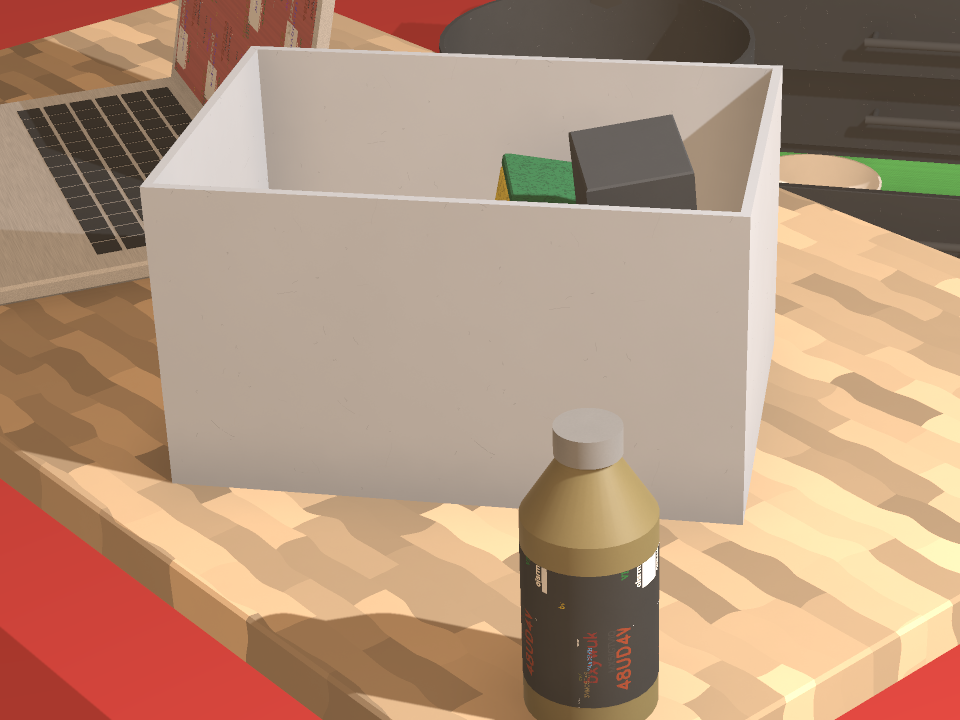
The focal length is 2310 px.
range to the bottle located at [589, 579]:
97 centimetres
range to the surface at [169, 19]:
186 centimetres
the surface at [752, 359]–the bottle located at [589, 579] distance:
22 centimetres
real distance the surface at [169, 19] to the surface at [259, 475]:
75 centimetres
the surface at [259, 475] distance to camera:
120 centimetres
